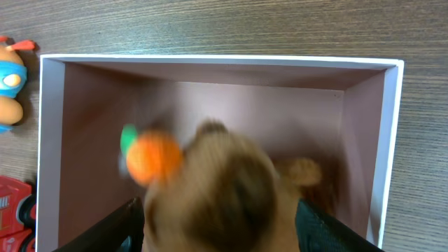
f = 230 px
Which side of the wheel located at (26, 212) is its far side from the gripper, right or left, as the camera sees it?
Left
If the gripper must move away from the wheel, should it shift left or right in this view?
Right
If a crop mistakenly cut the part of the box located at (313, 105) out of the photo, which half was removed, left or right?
Right
